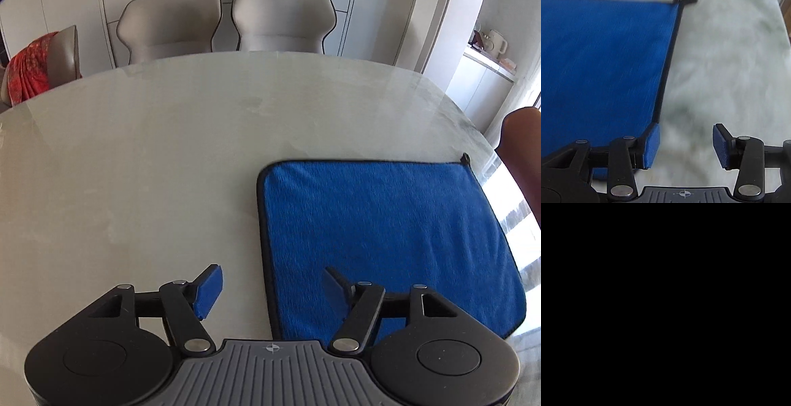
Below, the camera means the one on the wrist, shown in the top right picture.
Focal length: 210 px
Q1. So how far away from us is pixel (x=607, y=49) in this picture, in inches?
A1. 11.7 in.

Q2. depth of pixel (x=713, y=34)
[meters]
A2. 0.318 m.

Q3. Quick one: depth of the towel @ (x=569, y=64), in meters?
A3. 0.284 m.

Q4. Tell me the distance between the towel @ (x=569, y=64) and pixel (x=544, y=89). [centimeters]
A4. 5.2 cm.

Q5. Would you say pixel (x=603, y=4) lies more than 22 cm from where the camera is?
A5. Yes.

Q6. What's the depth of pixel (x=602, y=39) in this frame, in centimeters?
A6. 30.4 cm.

